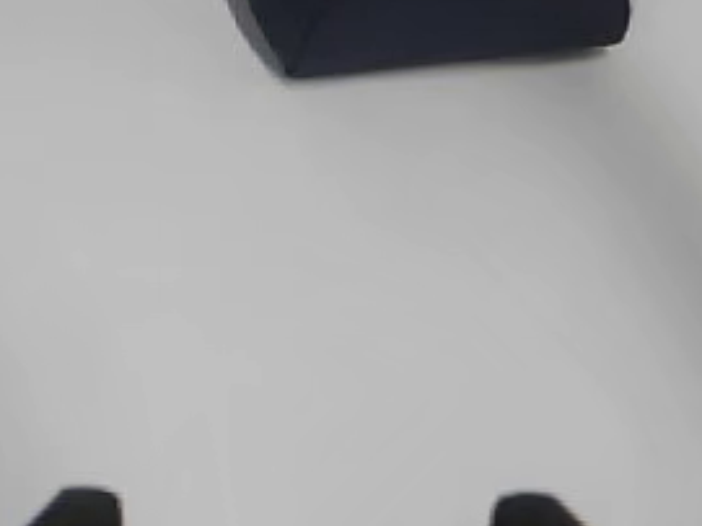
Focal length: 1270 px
- the depth at pixel column 200, row 400? No need to be exact. Write numbers in words.
- forty centimetres
- What is the distance between pixel column 208, row 364 and pixel column 278, row 60, measured point to point? No need to be exact. Write numbers in words.
- thirteen centimetres
- Give me the depth of pixel column 568, row 446. No need to be exact. Write numbers in words.
- forty centimetres
- Measure how much further back pixel column 278, row 60 is relative to pixel column 156, row 475. No need to be exact. Write numbers in words.
- ten centimetres
- What is the distance between the camera and pixel column 19, row 265? No need to be exact. Write numbers in words.
- forty-two centimetres
- For this photo, is pixel column 537, row 161 or pixel column 208, row 364 closer to the camera?
- pixel column 208, row 364
